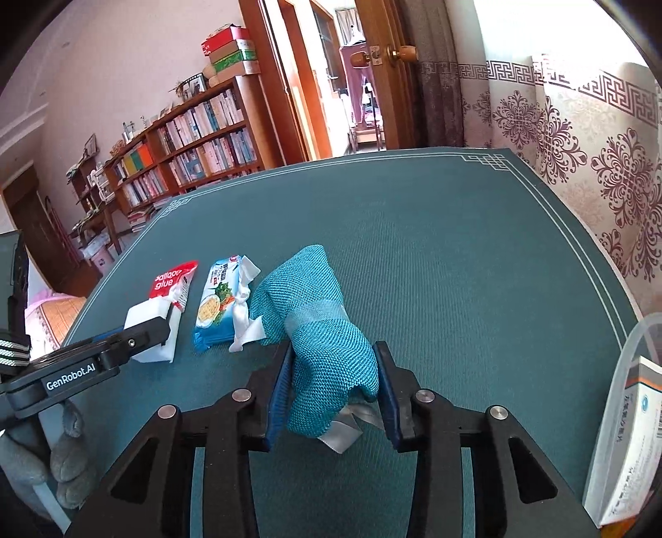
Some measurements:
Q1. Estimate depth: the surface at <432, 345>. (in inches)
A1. Approximately 6.1 in.

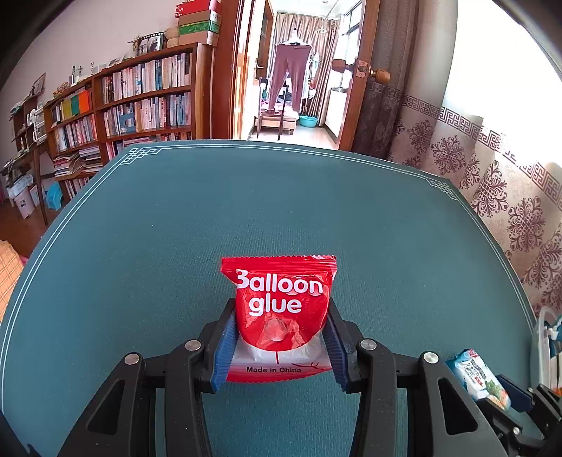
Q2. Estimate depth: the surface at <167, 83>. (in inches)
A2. Approximately 33.4 in.

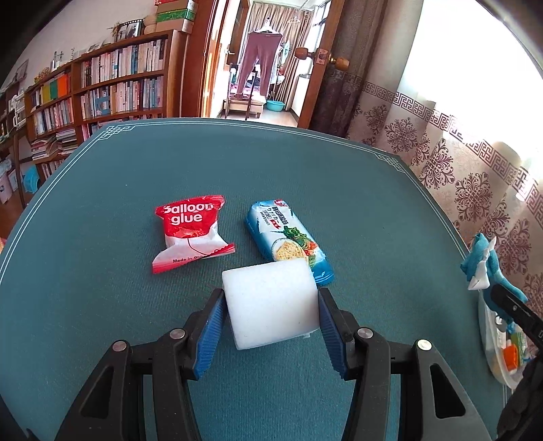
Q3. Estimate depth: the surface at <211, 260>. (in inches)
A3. Approximately 6.8 in.

